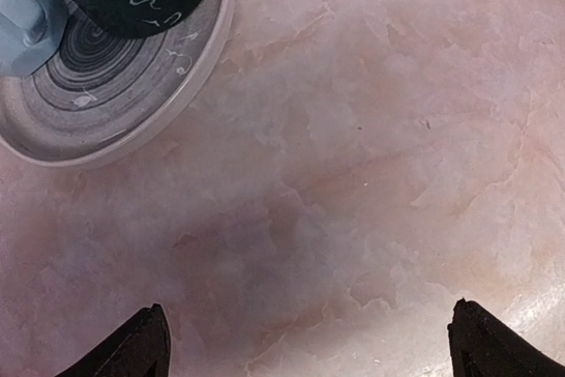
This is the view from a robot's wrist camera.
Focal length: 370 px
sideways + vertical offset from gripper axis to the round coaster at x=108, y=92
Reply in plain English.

To center the round coaster at x=108, y=92 on the tool axis, the gripper moves 11.4 centimeters left and 3.2 centimeters up.

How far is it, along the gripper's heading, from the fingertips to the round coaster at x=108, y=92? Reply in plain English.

In the gripper's forward direction, the gap from the tips to the round coaster at x=108, y=92 measures 12.4 centimeters.

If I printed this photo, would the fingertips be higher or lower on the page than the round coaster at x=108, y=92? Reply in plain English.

In the photo, the fingertips appear lower than the round coaster at x=108, y=92.

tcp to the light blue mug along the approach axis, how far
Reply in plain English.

Ignoring sideways offset, the light blue mug is ahead of the fingertips along the gripper's pointing direction by 7.2 centimeters.

